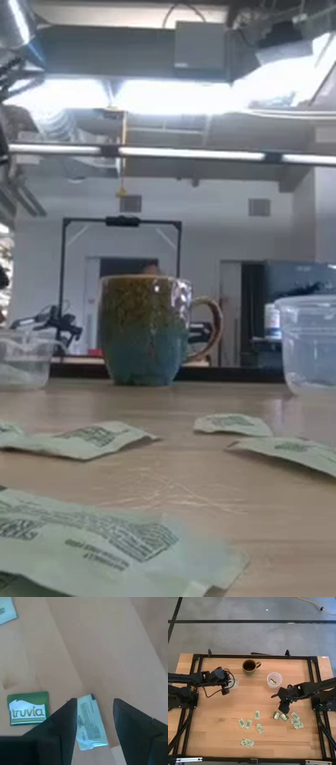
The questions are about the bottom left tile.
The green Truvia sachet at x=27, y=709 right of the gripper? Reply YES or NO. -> NO
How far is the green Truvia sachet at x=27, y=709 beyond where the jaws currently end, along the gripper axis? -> Around 6.6 cm to go.
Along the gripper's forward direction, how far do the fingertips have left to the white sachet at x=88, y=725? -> 5.4 cm.
